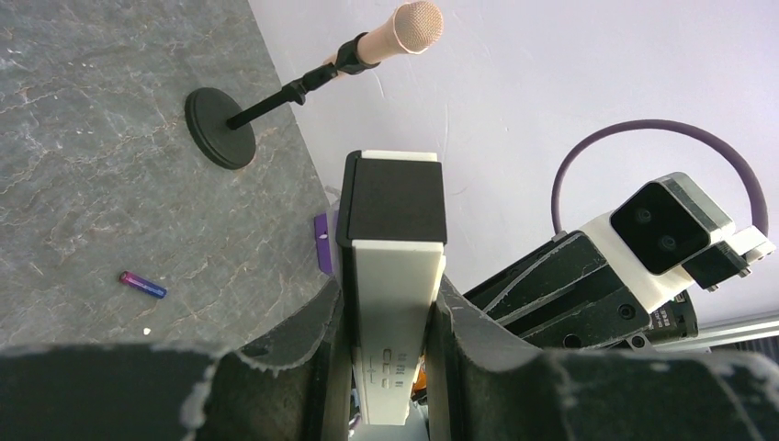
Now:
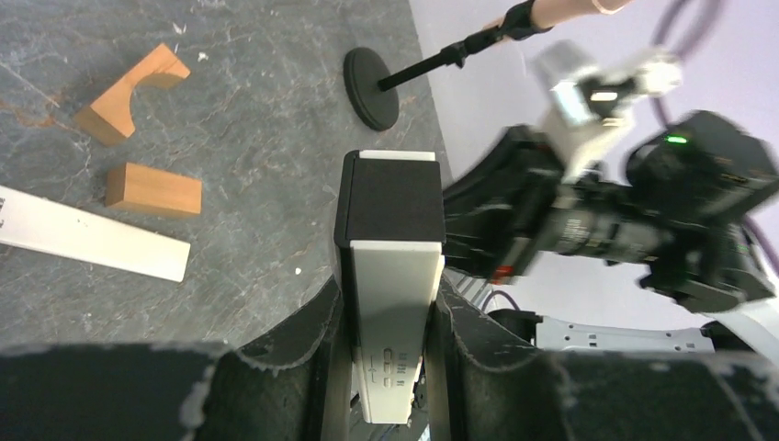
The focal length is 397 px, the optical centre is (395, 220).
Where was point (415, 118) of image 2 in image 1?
[278, 149]
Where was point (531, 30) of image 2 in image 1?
[361, 66]
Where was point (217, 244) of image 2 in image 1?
[32, 326]
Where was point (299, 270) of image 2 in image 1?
[148, 330]
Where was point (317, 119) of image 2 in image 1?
[156, 169]
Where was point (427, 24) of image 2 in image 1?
[284, 52]
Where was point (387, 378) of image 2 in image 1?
moved
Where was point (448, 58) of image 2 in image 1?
[289, 96]
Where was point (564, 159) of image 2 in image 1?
hidden
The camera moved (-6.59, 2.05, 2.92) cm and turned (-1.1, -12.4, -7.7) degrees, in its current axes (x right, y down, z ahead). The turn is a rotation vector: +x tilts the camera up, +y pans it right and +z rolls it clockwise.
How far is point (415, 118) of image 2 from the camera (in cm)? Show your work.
In image 1: (278, 149)
Lens distortion: small
With the camera's turn undone = (278, 149) rotated by (1.1, 12.4, 7.7) degrees = (377, 135)
Shift in x = 377 - 415 = -38 px
Pixels from centre = 377 - 395 = -18 px
Depth = (focal length × move right - pixels from centre × move ahead) / shift = (397 × (-6.59) - (-18) × 2.92) / (-38) = (-2616.23 - (-52.56)) / (-38) = -2563.67 / (-38) = 67.5 cm
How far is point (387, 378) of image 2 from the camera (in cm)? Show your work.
In image 1: it moved, so can't triangulate
Estimated depth ≈ 13.6 cm
